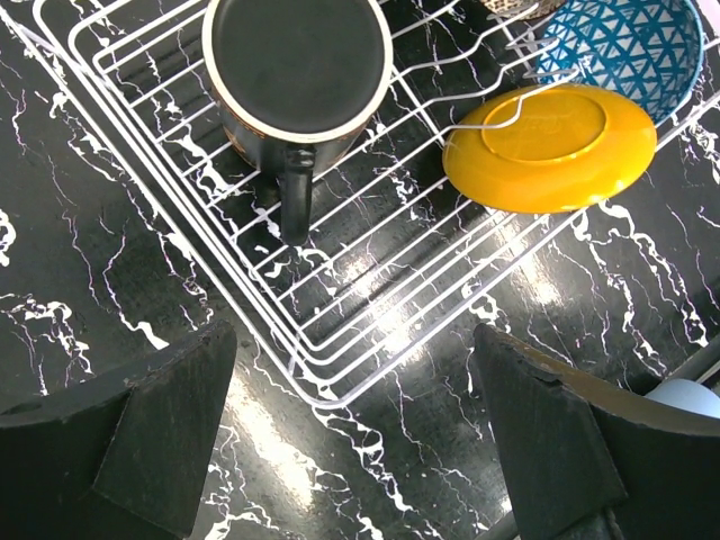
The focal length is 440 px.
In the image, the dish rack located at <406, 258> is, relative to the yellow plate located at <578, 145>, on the left.
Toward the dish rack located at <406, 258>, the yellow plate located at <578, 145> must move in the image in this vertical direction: down.
